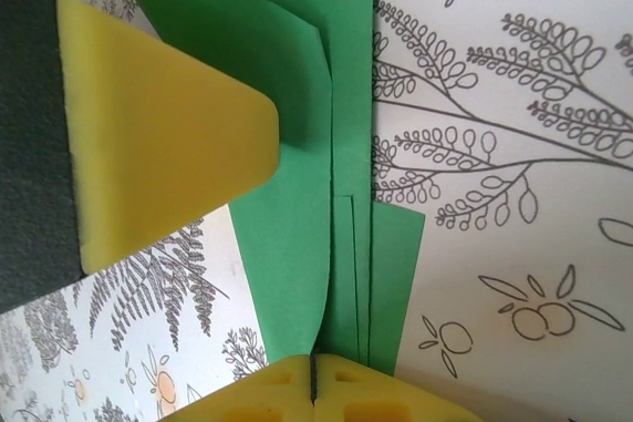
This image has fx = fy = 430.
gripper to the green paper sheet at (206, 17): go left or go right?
left
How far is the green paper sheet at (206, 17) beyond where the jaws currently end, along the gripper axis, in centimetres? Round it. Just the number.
4
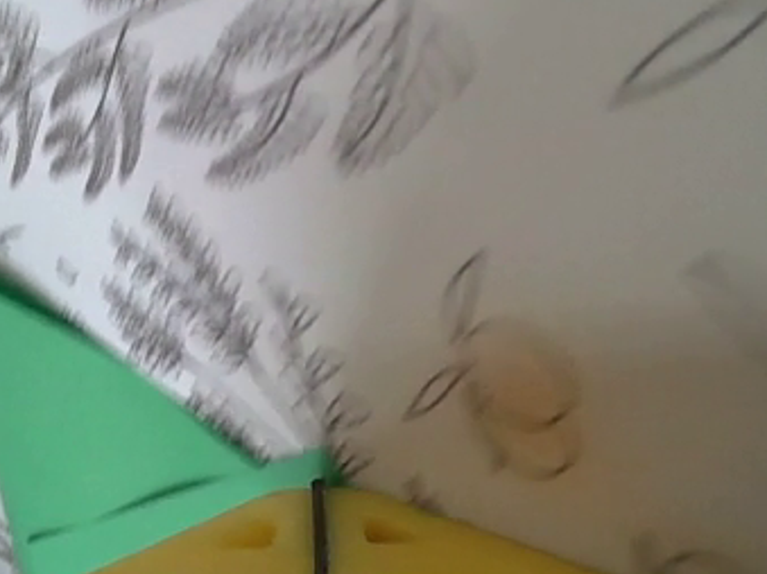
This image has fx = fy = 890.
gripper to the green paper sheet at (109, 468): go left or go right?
left
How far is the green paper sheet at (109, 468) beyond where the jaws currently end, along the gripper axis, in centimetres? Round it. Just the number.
3
